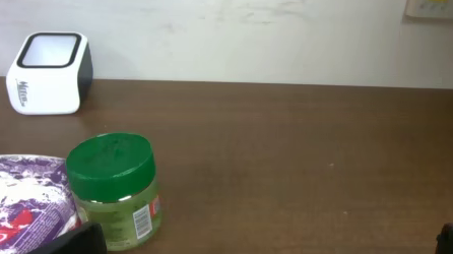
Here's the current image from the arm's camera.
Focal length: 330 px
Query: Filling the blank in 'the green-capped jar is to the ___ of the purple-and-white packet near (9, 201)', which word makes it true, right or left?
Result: Right
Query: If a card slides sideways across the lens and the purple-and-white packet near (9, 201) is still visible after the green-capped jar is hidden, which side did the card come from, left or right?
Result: Right
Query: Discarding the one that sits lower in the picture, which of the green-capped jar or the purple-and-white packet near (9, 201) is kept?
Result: The green-capped jar
